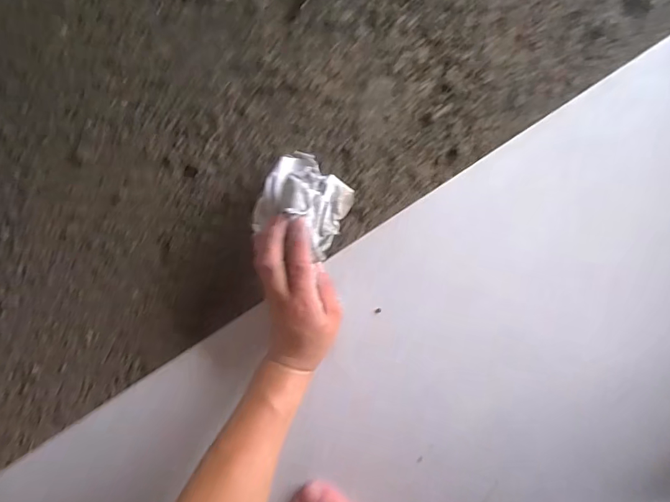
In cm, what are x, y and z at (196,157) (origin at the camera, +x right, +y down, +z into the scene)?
(-16.8, -11.3, 49.6)

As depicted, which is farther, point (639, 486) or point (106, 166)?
point (639, 486)

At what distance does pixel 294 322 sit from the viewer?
0.435 metres

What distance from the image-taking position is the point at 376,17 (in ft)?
1.589

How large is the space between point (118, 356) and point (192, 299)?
113 millimetres

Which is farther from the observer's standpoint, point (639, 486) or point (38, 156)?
point (639, 486)

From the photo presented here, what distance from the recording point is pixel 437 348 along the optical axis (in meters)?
0.536

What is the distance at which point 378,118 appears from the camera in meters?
0.500

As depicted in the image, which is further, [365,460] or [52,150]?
[365,460]

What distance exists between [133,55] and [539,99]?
48.1cm

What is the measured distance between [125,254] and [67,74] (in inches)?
8.85

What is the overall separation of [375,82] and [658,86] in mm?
321

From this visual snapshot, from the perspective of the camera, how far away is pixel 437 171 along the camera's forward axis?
51.1 cm

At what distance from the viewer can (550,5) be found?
0.499 metres

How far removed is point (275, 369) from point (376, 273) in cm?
15.9

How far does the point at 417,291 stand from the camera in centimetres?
52.5

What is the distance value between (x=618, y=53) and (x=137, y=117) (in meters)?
0.568

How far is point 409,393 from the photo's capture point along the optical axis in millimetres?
543

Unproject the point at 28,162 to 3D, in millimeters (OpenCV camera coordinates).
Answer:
(-367, -106, 480)

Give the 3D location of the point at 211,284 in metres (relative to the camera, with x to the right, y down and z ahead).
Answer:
(-0.148, 0.037, 0.504)

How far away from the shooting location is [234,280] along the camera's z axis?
50.4 cm
